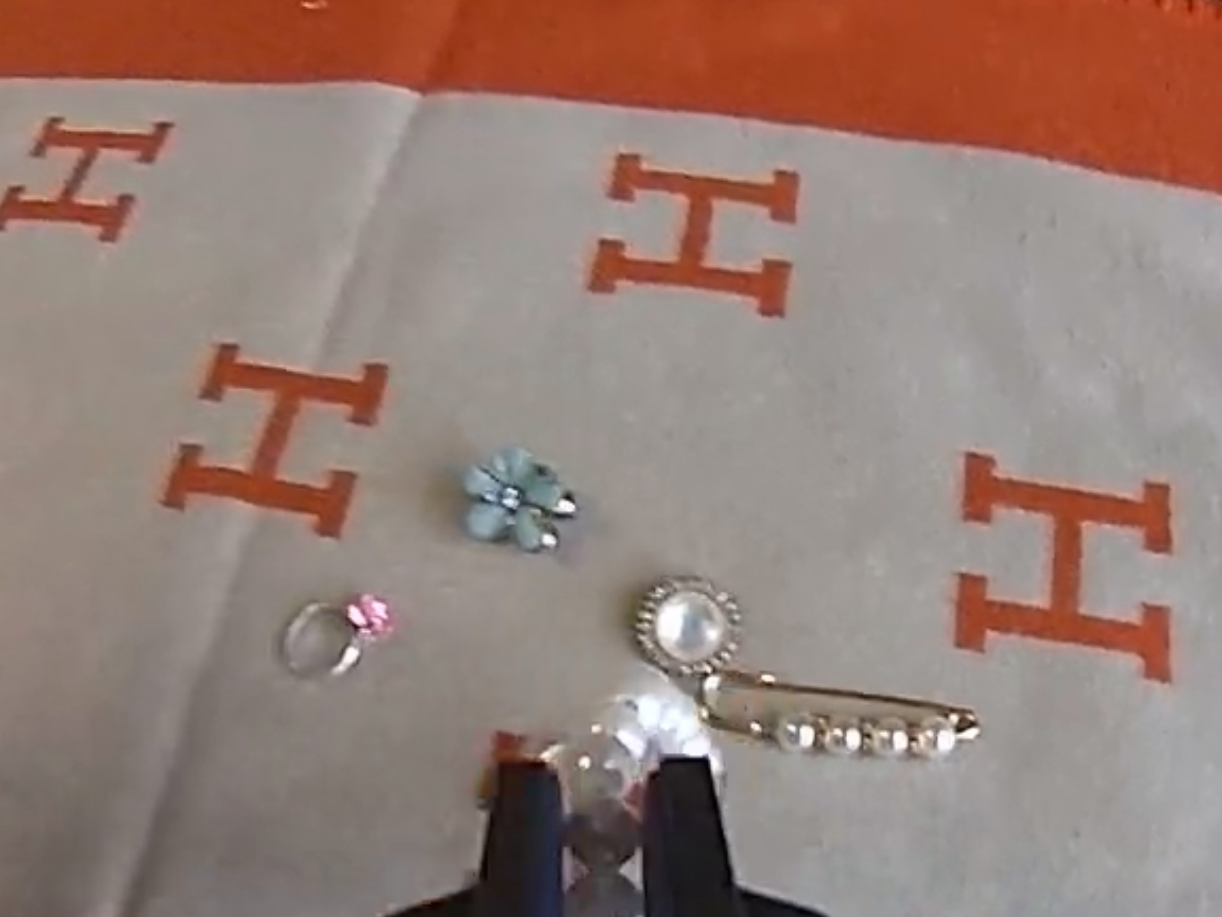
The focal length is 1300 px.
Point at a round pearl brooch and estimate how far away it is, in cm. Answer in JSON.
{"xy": [690, 627], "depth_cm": 25.4}
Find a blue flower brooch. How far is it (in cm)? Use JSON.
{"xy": [520, 499], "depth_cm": 26.3}
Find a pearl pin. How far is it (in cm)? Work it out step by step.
Pixel: (860, 729)
Edge pixels: (630, 617), (922, 759)
Apparent size = sqrt((922 - 630)^2 + (759 - 617)^2) = 325 px
True size ≈ 6.3 cm
Distance = focal length * true size / apparent size = 1300 * 6.3 / 325 = 25.2 cm
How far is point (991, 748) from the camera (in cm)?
23.7
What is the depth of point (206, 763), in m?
0.252
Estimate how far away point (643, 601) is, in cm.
26.0
